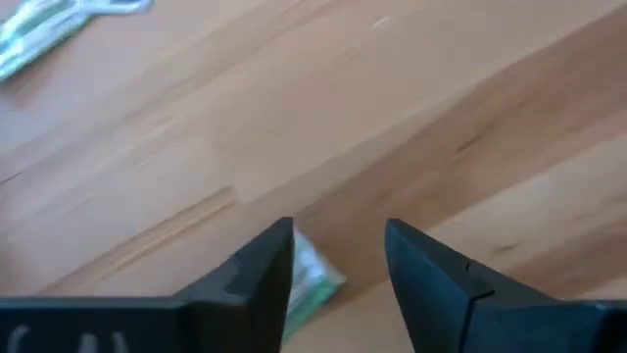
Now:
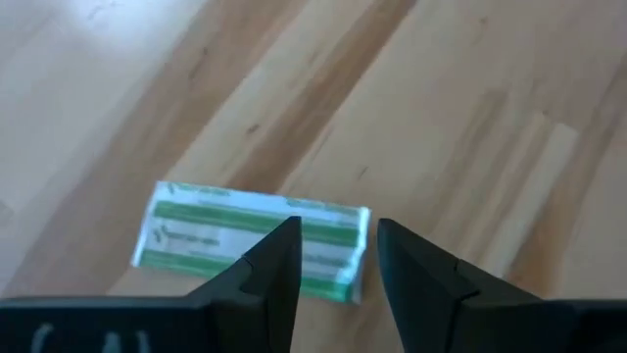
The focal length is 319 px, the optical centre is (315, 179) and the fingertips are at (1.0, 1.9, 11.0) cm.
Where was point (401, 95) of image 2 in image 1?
out of view
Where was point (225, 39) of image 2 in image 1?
[515, 121]
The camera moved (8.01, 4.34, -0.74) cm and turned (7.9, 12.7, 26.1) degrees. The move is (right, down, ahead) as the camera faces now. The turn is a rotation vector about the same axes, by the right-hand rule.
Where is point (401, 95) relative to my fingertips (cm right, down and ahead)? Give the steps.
Match in image 1: out of view, so can't triangulate
Depth ≈ 13.7 cm
Right of the camera = (x − centre x) × depth / focal length = (401 − 315) × 13.7 / 319 = 3.7 cm
Down from the camera = (y − centre y) × depth / focal length = (95 − 179) × 13.7 / 319 = -3.6 cm
Offset = (right, down, depth) − fingertips = (3.7, -3.6, 13.7) − (1.0, 1.9, 11.0) = (2.7, -5.5, 2.7) cm
Would closing now pinch that exact spot? no
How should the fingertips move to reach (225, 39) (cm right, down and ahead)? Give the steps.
Match in image 1: (515, 121)
Lens distortion: small
With the camera's turn undone = (515, 121) rotated by (-7.9, -12.7, -26.1) degrees = (395, 110)
Parallax in x = 395 − 225 = 170 px
Pixels from centre = 395 − 315 = 80 px
Depth = (focal length × move right − pixels from centre × move ahead) / parallax = (319 × 8.01 − 80 × (-0.74)) / 170 = (2555.19 − (-59.2)) / 170 = 2614.39 / 170 = 15.4 cm
Right of the camera = (x − centre x) × depth / focal length = (225 − 315) × 15.4 / 319 = -4.3 cm
Down from the camera = (y − centre y) × depth / focal length = (39 − 179) × 15.4 / 319 = -6.8 cm
Offset = (right, down, depth) − fingertips = (-4.3, -6.8, 15.4) − (1.0, 1.9, 11.0) = (-5.3, -8.7, 4.4) cm
Would closing now pinch that exact spot? no
